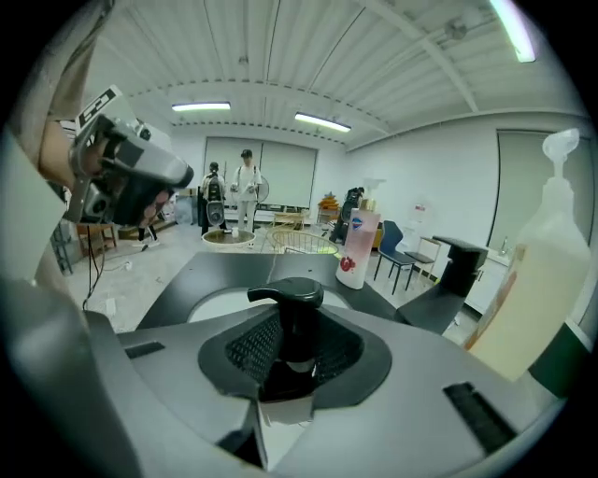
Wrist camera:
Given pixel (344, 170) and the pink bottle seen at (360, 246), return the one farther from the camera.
pixel (344, 170)

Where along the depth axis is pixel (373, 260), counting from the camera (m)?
2.41

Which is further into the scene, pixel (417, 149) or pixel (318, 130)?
pixel (318, 130)

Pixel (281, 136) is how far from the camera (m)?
3.81

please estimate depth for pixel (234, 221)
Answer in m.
4.05

